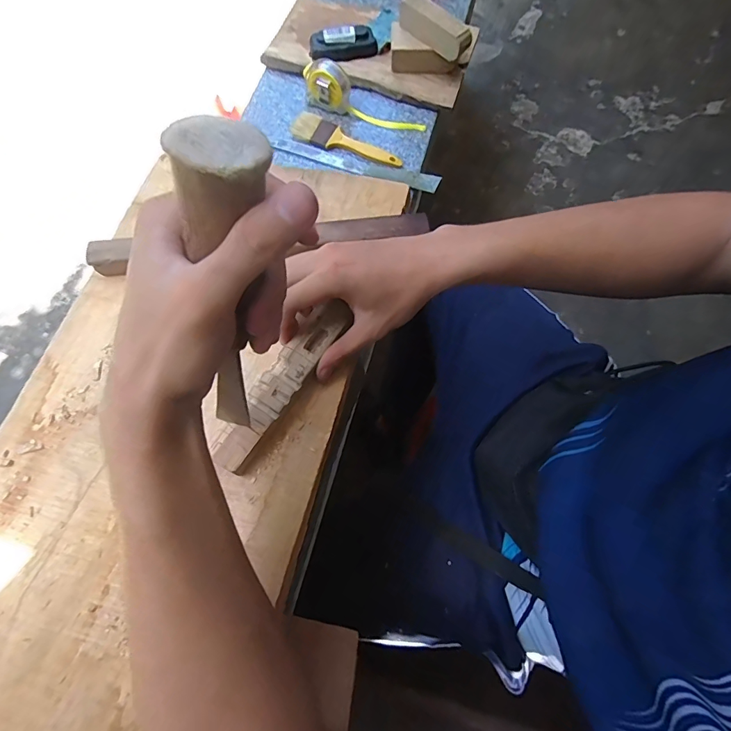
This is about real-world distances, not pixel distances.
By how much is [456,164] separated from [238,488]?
1.313 meters

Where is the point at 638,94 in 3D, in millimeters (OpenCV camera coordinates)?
(970, -963, 1424)

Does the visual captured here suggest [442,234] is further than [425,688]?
No

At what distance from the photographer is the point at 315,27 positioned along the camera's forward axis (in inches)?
25.90

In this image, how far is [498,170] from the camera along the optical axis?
4.364 ft

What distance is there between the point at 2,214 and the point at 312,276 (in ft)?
6.081

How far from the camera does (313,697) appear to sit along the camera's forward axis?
9.34 inches

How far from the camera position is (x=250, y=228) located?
5.82 inches

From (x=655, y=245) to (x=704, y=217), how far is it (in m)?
0.041

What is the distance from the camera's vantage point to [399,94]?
2.065ft

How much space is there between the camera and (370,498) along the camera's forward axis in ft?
2.047

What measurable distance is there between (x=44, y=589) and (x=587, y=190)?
5.128 ft

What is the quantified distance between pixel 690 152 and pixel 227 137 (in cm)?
173.8

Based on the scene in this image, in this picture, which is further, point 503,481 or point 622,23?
point 622,23

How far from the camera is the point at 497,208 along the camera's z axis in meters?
1.317

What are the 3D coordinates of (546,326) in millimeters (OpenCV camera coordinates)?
(258, -55, 573)

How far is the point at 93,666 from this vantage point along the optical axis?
27.2 cm

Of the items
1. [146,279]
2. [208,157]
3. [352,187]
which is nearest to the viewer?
[208,157]

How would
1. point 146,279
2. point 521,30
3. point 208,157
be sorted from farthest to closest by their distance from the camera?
point 521,30 > point 146,279 > point 208,157

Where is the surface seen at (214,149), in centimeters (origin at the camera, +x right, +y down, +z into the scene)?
(-5.1, -7.3, 13.6)

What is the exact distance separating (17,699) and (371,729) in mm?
621

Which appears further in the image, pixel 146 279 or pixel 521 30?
pixel 521 30

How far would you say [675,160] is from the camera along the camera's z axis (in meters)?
1.313
